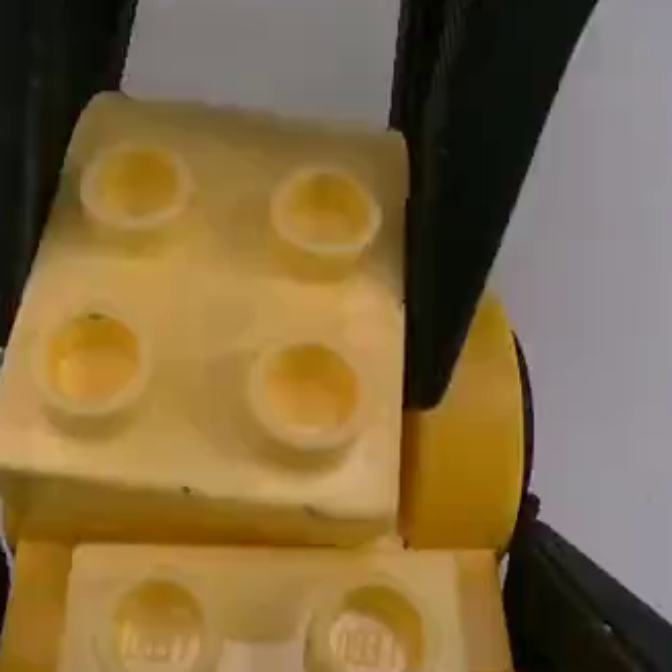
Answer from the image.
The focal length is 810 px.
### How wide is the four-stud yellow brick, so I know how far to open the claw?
I'd estimate 3.2 centimetres.

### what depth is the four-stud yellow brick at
Approximately 6.7 centimetres.

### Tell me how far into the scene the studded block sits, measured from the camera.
5.9 centimetres or so.

